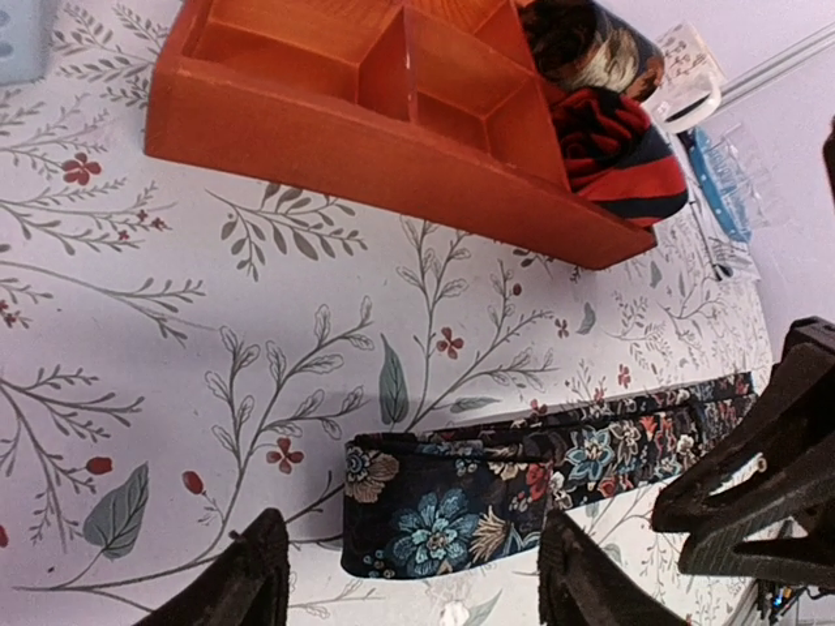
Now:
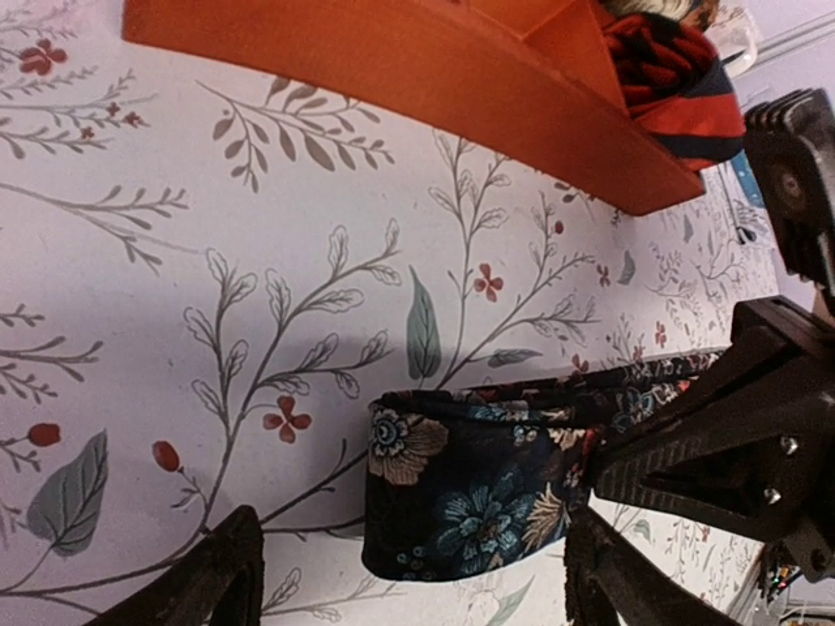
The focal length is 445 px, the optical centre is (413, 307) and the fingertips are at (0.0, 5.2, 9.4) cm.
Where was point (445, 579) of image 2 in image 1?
[402, 578]
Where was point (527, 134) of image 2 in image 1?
[481, 215]
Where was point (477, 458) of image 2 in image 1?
[424, 484]
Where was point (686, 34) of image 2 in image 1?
[626, 105]
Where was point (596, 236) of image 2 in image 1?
[555, 293]
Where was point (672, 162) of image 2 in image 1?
[618, 224]
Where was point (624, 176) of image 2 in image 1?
[575, 240]
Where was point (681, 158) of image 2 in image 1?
[628, 219]
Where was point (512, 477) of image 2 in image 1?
[457, 500]
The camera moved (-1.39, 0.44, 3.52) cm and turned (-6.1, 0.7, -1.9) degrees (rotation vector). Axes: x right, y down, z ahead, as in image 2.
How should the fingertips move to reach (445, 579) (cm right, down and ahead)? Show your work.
Same point in image 1: (402, 578)
Lens distortion: too large to triangulate
Depth by eye ≈ 9.4 cm
Right of the camera ≈ 0.8 cm
Down from the camera ≈ 6.6 cm
Offset = (right, down, depth) − fingertips = (0.8, 6.6, 9.4) − (0.0, 5.2, 9.4) = (0.8, 1.4, 0.0) cm
Would the fingertips close on that exact spot? maybe
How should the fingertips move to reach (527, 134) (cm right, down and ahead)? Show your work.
Same point in image 1: (481, 215)
Lens distortion: too large to triangulate
Depth by eye ≈ 16.4 cm
Right of the camera ≈ 4.5 cm
Down from the camera ≈ -6.8 cm
Offset = (right, down, depth) − fingertips = (4.5, -6.8, 16.4) − (0.0, 5.2, 9.4) = (4.5, -12.0, 7.0) cm
Would the fingertips close on that exact spot? no
